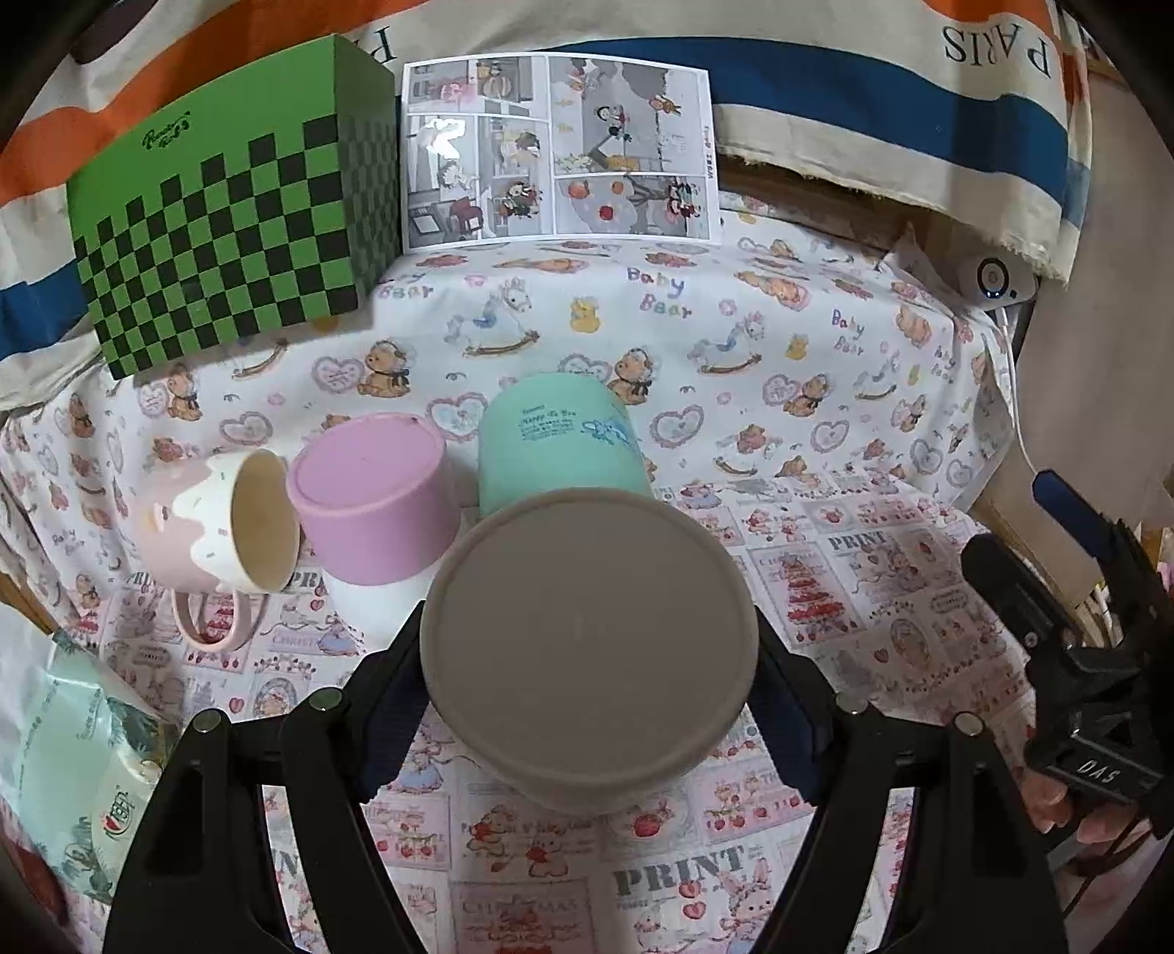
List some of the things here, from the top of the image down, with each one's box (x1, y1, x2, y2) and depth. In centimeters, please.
1. comic print sheet: [401, 54, 721, 250], 23.1 cm
2. mint green cup: [478, 373, 652, 517], 20.2 cm
3. pink cup: [286, 412, 460, 586], 13.4 cm

